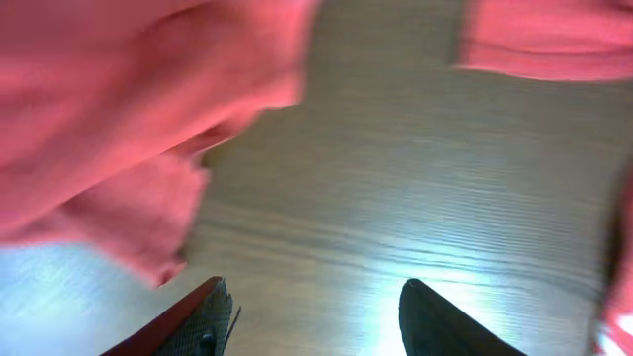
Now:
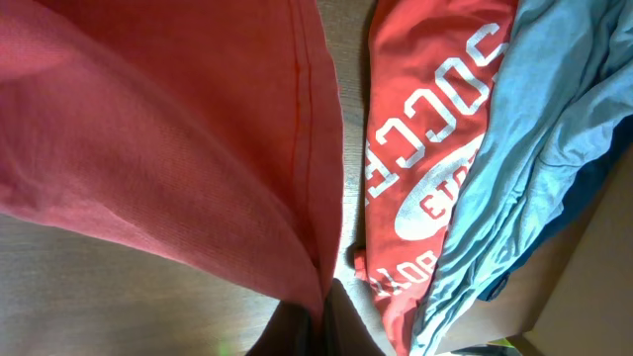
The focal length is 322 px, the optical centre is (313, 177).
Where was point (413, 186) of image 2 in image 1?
out of view
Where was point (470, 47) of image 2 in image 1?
out of view
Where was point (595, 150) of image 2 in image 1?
out of view
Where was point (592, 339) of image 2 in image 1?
out of view
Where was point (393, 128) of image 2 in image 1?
out of view
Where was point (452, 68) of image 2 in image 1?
out of view
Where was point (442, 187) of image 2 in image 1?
out of view
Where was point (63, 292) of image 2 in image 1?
out of view
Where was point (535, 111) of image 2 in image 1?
out of view
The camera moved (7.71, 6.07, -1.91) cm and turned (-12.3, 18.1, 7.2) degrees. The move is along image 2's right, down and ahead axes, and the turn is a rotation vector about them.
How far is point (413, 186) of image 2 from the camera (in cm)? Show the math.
Same point in image 1: out of view, so can't triangulate
Estimated depth ≈ 30.7 cm
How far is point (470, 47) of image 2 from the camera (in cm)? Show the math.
Same point in image 1: out of view, so can't triangulate
Estimated depth ≈ 26.3 cm
